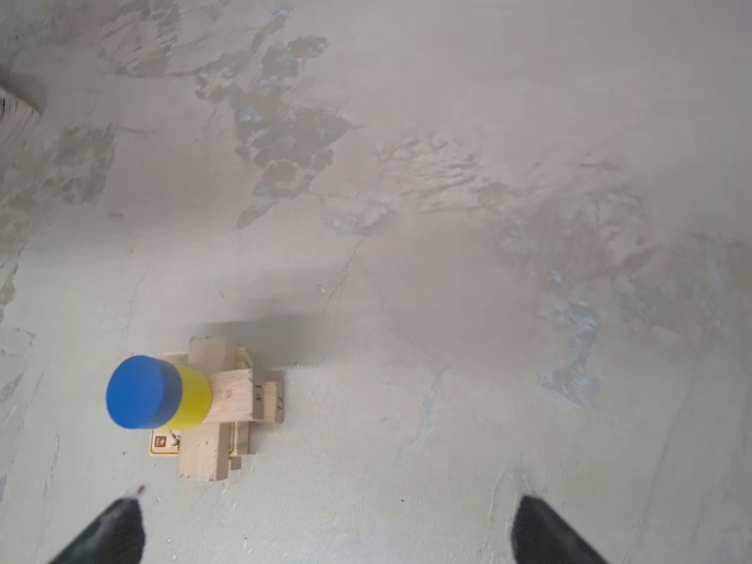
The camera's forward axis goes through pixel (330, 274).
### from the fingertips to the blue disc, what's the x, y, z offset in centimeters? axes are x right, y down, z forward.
(-8.2, -0.2, 10.4)

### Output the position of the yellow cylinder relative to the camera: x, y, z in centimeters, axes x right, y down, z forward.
(-6.7, 5.6, 22.0)

